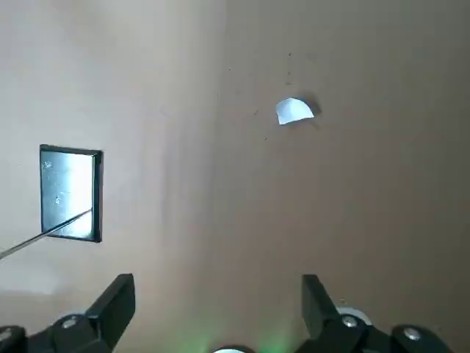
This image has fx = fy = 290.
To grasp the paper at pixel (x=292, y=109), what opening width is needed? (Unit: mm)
About 62 millimetres
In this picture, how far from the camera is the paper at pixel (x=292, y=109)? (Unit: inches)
About 22.3 inches
